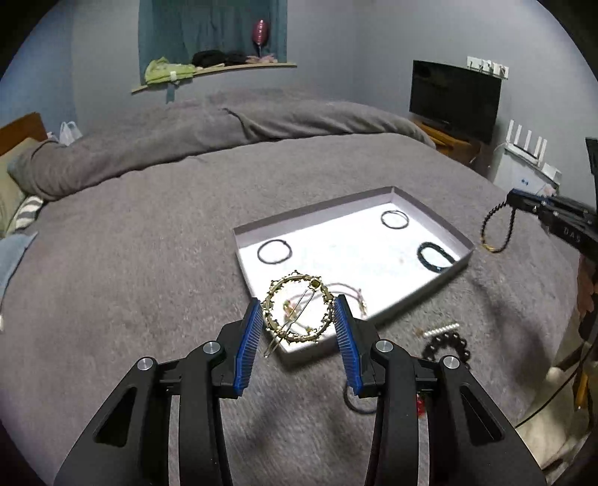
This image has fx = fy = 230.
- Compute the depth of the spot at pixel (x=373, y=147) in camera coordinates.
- Around 65.7 cm.
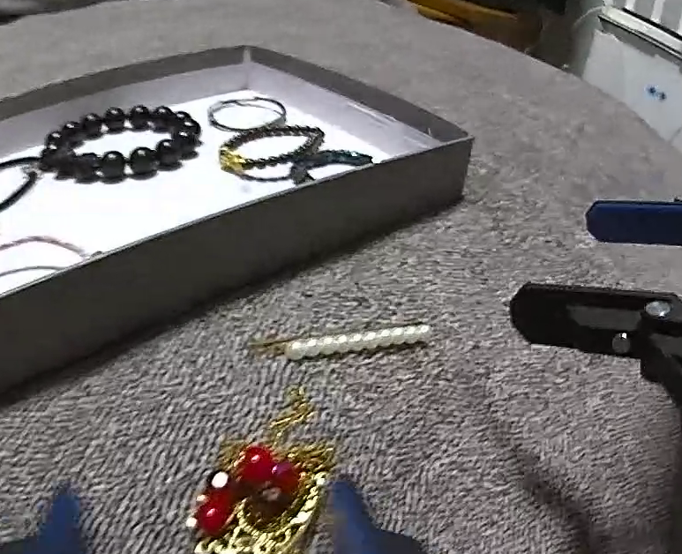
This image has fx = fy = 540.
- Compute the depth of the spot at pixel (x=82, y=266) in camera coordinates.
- Around 14.0 cm.
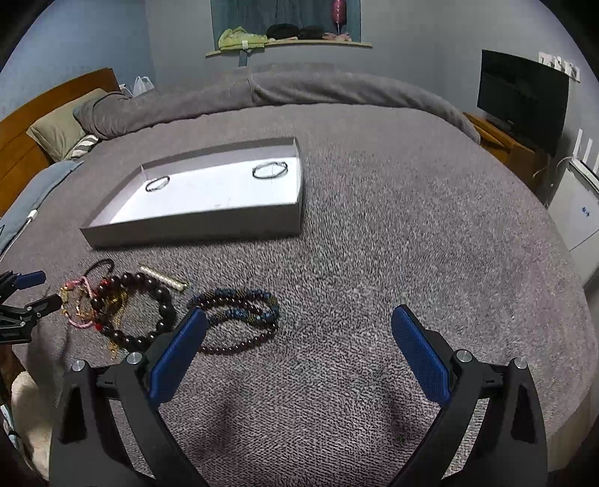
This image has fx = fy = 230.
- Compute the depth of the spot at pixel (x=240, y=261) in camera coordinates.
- Around 19.8 cm.
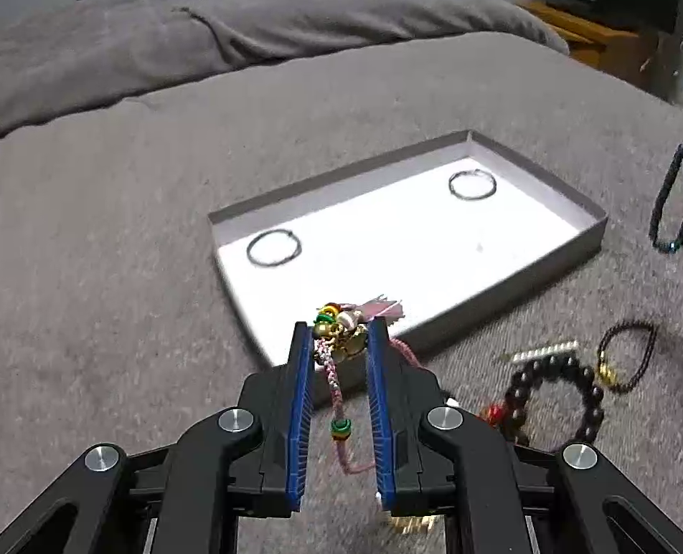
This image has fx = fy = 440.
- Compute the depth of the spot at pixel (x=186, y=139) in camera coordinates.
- Around 55.4 cm.
